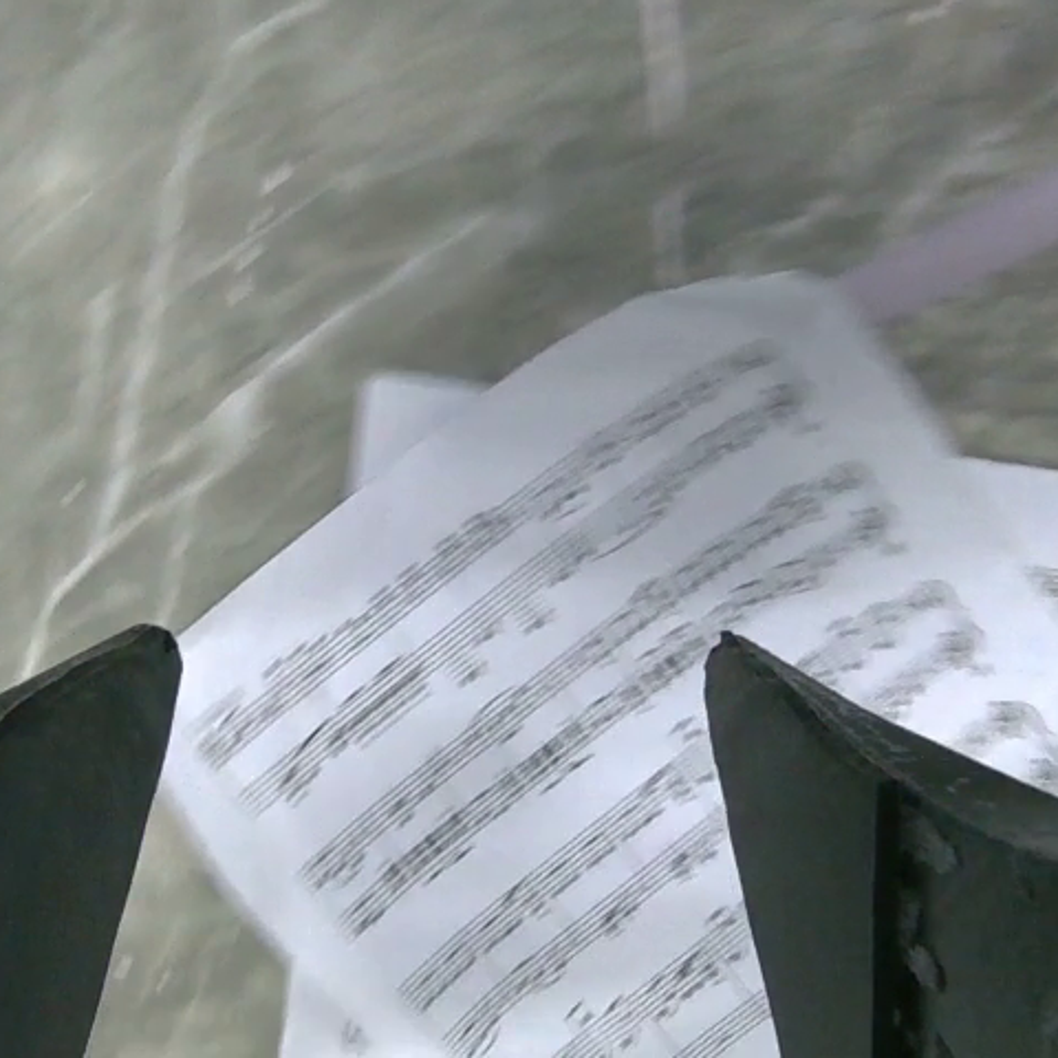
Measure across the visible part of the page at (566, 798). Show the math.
Actual size ≈ 21.1 cm
Edges: (318, 964), (992, 516)
Size in pixels = √((992 - 318)² + (964 - 516)²) = 809 px
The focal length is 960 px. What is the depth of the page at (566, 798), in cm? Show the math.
Depth = focal length · actual size / size in pixels = 960 · 21.1 / 809 = 25.0 cm
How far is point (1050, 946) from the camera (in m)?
0.060
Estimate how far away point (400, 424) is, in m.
0.246
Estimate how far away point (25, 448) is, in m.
0.245
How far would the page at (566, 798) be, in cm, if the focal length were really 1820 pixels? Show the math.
Depth = focal length · actual size / size in pixels = 1820 · 21.1 / 809 = 47.5 cm
